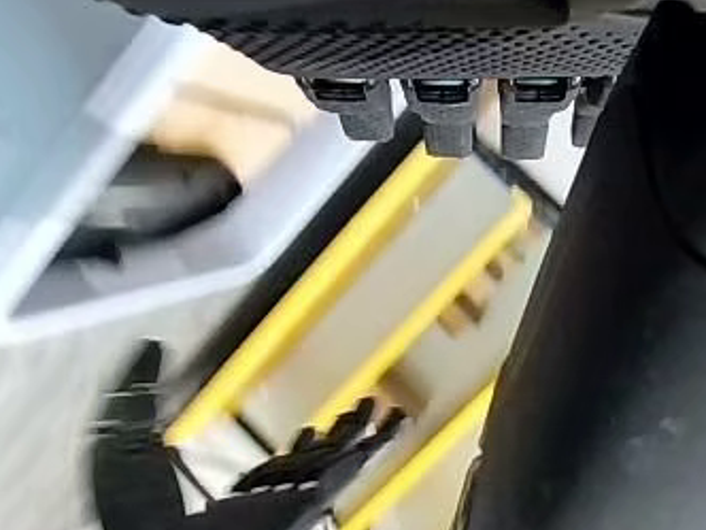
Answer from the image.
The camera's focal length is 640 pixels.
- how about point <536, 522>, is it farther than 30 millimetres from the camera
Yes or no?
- Yes
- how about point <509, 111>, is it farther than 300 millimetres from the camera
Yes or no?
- No
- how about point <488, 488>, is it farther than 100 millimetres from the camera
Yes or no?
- No
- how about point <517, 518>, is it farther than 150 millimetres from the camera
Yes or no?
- No
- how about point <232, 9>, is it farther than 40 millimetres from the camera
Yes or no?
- Yes
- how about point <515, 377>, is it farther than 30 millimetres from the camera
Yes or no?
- Yes
